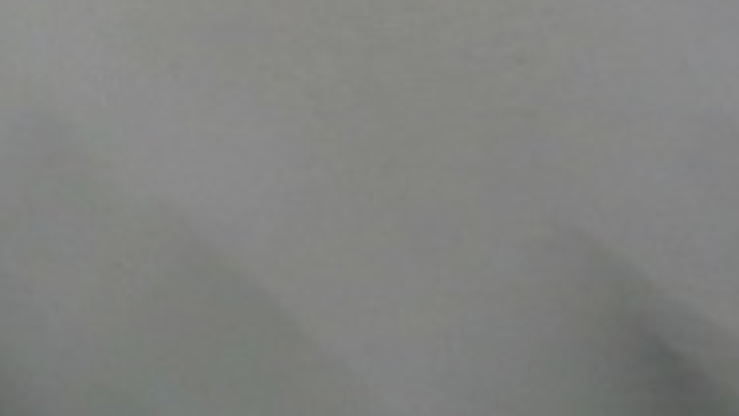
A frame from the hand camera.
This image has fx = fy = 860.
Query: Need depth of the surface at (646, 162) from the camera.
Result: The surface at (646, 162) sits about 13.1 cm away.
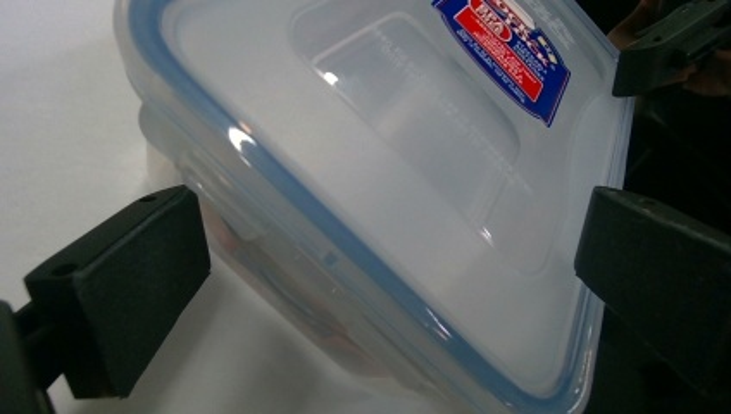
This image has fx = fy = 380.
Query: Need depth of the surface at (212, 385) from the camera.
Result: The surface at (212, 385) sits about 10.7 cm away.
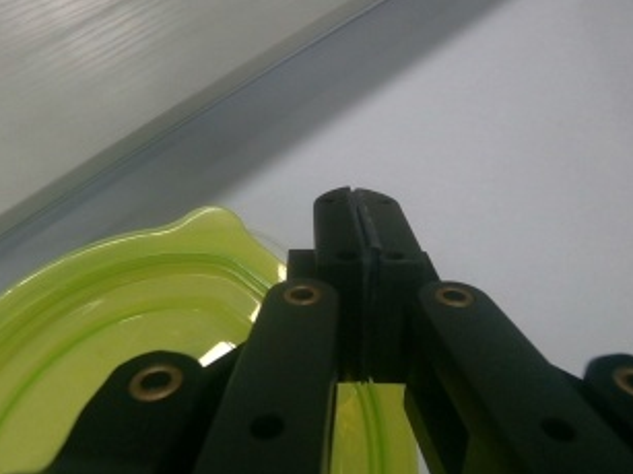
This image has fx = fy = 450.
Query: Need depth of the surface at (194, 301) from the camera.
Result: The surface at (194, 301) sits about 16.6 cm away.
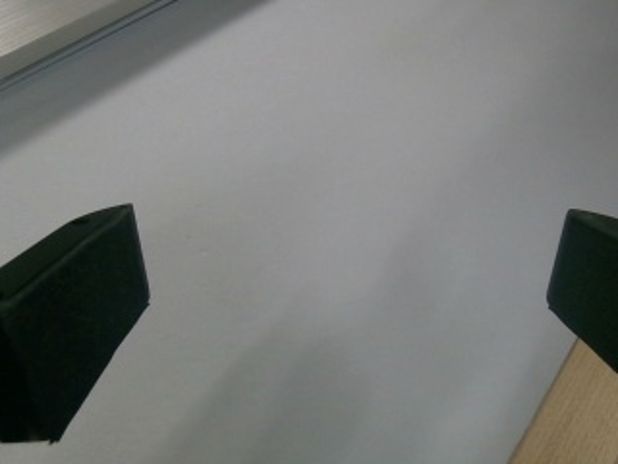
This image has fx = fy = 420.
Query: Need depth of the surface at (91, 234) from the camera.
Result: The surface at (91, 234) sits about 7.8 cm away.
